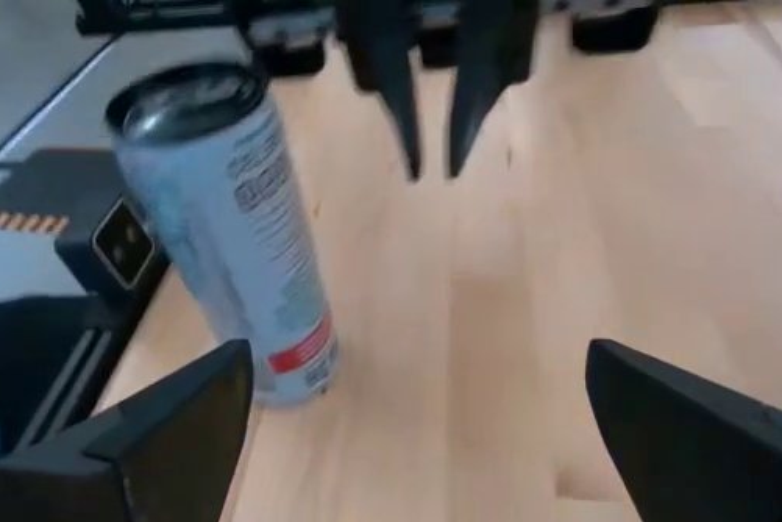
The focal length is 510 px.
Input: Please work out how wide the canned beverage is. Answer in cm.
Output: 5.0
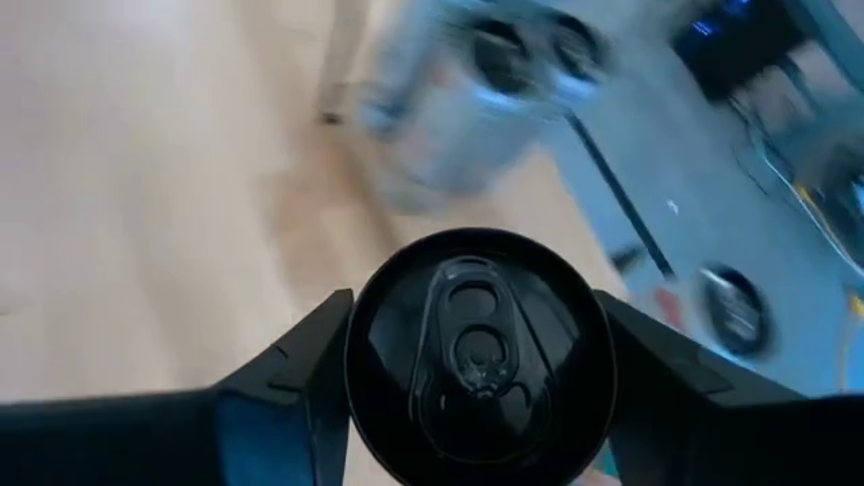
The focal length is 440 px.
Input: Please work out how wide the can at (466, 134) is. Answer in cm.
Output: 9.2
